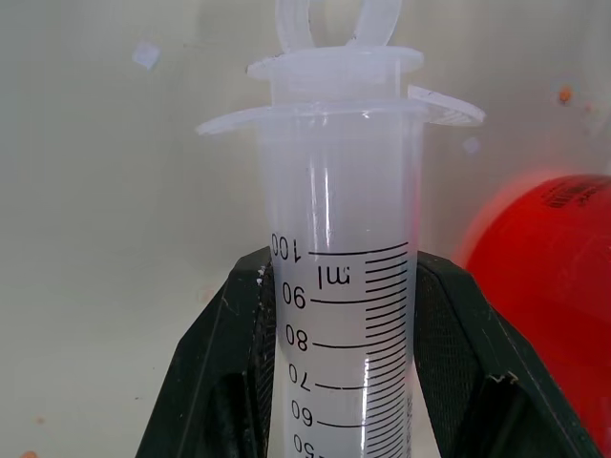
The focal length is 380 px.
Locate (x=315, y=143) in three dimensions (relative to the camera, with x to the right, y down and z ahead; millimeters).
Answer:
(2, -17, 74)

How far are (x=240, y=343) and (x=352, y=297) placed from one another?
0.026m

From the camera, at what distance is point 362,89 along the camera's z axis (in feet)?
0.259

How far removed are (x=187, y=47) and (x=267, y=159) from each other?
4.3cm

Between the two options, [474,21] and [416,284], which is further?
[474,21]

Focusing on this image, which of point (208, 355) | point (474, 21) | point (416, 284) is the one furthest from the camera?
point (474, 21)

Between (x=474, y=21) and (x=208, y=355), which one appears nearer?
(x=208, y=355)

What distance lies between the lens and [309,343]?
84 mm

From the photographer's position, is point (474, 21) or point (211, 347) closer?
point (211, 347)

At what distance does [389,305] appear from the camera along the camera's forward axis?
0.080 m

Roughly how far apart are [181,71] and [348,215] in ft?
0.198

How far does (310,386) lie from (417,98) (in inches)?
2.74

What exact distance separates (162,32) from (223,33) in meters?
0.015

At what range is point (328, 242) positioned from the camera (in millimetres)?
77

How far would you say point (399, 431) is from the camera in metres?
0.094

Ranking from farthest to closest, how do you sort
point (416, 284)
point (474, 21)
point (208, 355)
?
point (474, 21), point (416, 284), point (208, 355)

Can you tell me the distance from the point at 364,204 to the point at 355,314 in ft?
0.076

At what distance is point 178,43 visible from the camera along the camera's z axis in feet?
0.315

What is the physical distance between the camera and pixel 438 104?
0.084 metres

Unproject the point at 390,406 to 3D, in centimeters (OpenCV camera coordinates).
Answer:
(2.0, 4.2, 8.9)

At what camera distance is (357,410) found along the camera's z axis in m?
0.087

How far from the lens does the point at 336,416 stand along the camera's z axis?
0.289ft

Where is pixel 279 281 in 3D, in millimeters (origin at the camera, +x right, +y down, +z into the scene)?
(-6, 11, 86)
